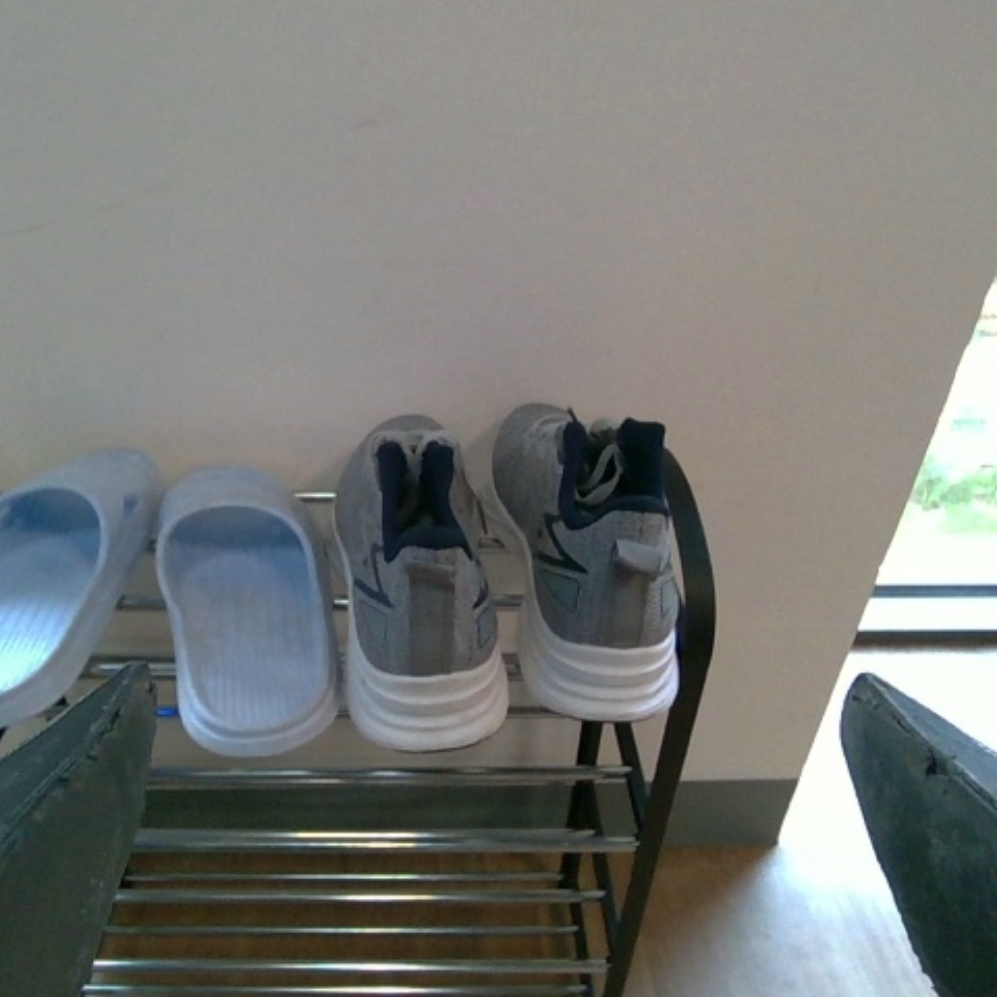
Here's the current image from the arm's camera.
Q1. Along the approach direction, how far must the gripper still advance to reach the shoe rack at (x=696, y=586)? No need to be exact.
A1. 28 centimeters

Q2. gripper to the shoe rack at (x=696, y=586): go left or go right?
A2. right

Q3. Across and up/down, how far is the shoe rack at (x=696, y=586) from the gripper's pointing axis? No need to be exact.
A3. 13 centimeters to the right, 18 centimeters down

